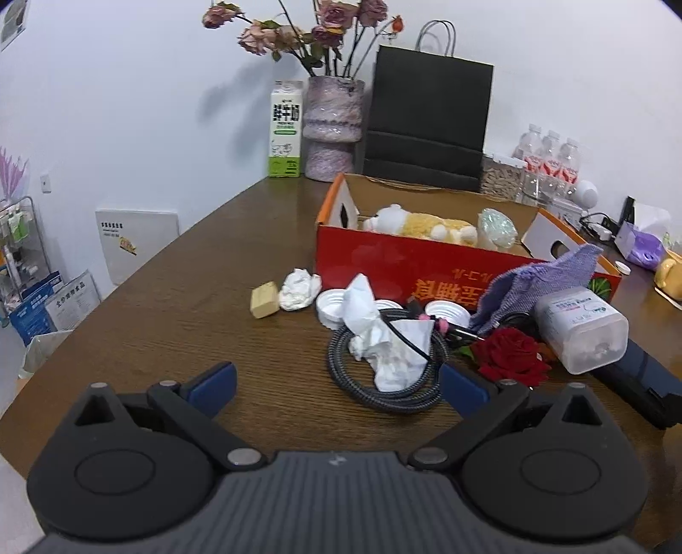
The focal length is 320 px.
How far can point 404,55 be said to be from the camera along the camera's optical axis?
0.530m

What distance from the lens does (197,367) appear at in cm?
20.9

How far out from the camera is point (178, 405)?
0.260 feet

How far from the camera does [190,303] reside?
272 millimetres

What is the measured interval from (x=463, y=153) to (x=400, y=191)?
0.275m

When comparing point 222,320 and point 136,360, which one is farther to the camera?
point 222,320

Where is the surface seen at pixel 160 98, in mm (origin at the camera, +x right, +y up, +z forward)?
(-530, 559, 721)

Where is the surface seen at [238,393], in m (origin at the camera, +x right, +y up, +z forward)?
(-0.066, -0.071, 0.195)

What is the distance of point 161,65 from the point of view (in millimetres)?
666

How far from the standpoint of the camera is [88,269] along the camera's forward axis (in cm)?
110.9

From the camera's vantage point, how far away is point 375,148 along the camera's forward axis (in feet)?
2.085

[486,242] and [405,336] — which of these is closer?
[405,336]

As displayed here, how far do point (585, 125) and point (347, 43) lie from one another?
0.656m

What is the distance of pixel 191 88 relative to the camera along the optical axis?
2.306 ft

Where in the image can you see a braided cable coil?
(387,403)

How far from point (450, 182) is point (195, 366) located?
0.623 meters

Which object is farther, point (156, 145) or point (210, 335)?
point (156, 145)

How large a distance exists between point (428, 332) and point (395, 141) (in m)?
0.529
